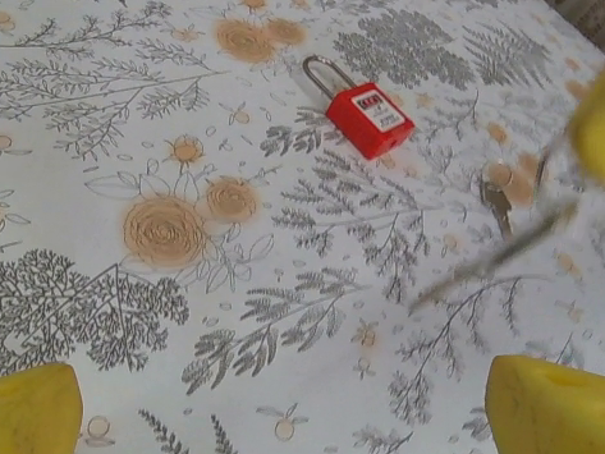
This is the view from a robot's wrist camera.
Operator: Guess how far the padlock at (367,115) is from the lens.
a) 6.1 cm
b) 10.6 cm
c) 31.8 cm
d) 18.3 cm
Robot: c
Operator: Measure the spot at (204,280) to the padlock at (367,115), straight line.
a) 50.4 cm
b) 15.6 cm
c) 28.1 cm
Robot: b
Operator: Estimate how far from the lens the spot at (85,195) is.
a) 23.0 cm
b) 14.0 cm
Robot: a
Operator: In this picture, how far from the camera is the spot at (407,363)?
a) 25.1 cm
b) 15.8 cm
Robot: a
